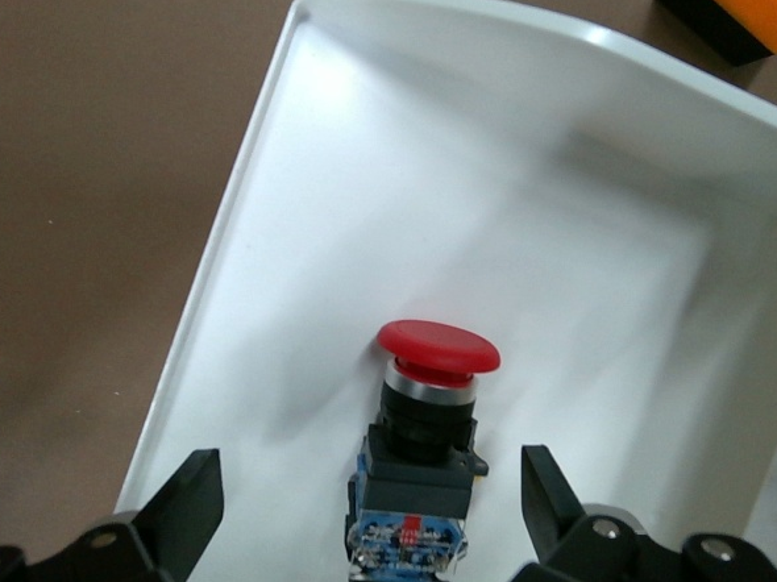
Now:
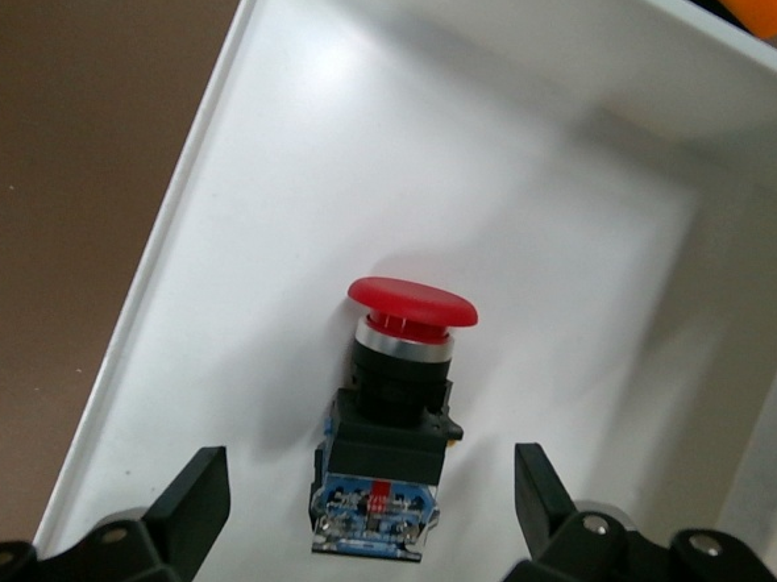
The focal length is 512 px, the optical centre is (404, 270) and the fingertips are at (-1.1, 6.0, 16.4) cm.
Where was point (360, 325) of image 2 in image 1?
[389, 368]
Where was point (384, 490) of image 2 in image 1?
[415, 524]
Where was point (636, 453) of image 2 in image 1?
[659, 473]
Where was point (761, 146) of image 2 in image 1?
[774, 185]
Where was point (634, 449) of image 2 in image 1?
[656, 469]
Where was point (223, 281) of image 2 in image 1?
[258, 325]
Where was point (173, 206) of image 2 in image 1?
[211, 257]
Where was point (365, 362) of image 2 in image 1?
[394, 405]
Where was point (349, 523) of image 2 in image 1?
[383, 555]
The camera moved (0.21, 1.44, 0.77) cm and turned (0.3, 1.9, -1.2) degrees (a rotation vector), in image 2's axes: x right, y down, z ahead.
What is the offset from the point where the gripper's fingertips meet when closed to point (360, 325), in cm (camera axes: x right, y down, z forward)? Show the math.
Match in image 1: (389, 368)
Lens distortion: small
With the camera's turn undone = (389, 368) rotated by (-0.3, -1.9, 1.2) degrees = (370, 370)
Parallax in y = 370 − 325 = 45 px
Pixels from centre = 370 − 270 = 100 px
Depth = (focal length × move down − pixels from centre × move ahead) / parallax = (512 × 1.44 − 100 × 0.77) / 45 = (737.28 − 77) / 45 = 660.28 / 45 = 14.7 cm
Right of the camera = (x − centre x) × depth / focal length = (360 − 404) × 14.7 / 512 = -1.3 cm
Down from the camera = (y − centre y) × depth / focal length = (325 − 270) × 14.7 / 512 = 1.6 cm
Offset = (right, down, depth) − fingertips = (-1.3, 1.6, 14.7) − (-1.1, 6.0, 16.4) = (-0.2, -4.4, -1.7) cm
Between the fingers? no
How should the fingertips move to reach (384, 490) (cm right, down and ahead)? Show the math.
Match in image 1: (415, 524)
Lens distortion: small
With the camera's turn undone = (415, 524) rotated by (-0.3, -1.9, 1.2) degrees = (393, 527)
Parallax in y = 527 − 490 = 37 px
Pixels from centre = 527 − 270 = 257 px
Depth = (focal length × move down − pixels from centre × move ahead) / parallax = (512 × 1.44 − 257 × 0.77) / 37 = (737.28 − 197.89) / 37 = 539.39 / 37 = 14.6 cm
Right of the camera = (x − centre x) × depth / focal length = (384 − 404) × 14.6 / 512 = -0.6 cm
Down from the camera = (y − centre y) × depth / focal length = (490 − 270) × 14.6 / 512 = 6.3 cm
Offset = (right, down, depth) − fingertips = (-0.6, 6.3, 14.6) − (-1.1, 6.0, 16.4) = (0.5, 0.3, -1.8) cm
Between the fingers? yes
